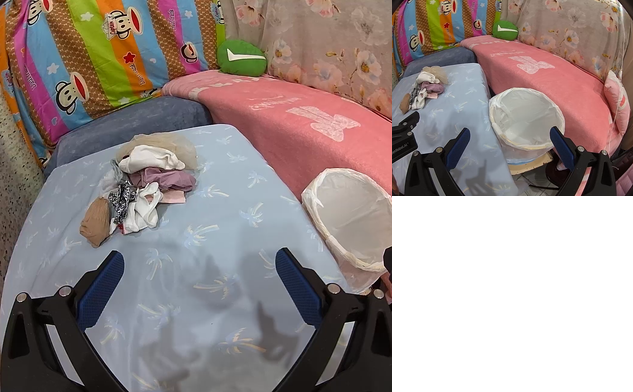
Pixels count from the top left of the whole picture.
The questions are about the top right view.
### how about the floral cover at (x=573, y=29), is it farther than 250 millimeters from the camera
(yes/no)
yes

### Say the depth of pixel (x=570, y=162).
59 millimeters

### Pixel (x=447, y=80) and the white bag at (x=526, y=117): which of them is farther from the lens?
the white bag at (x=526, y=117)

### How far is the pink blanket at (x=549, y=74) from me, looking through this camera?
494 millimeters

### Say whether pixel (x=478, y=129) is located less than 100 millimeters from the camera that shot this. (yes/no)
no

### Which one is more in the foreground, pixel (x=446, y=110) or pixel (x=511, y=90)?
pixel (x=446, y=110)

